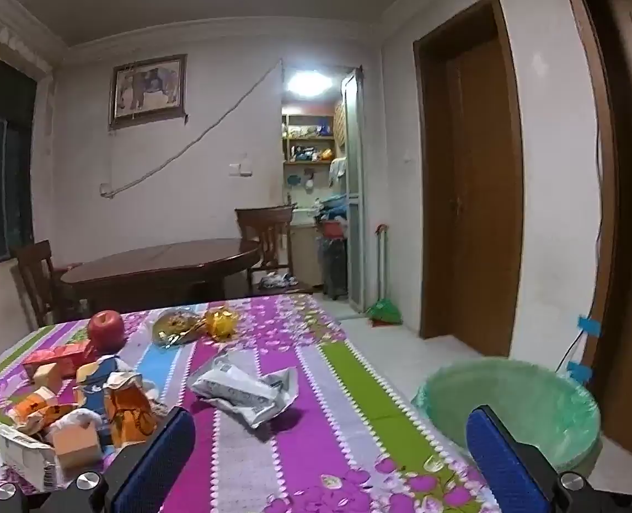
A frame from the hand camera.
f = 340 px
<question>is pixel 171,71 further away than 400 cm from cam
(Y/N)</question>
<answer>N</answer>
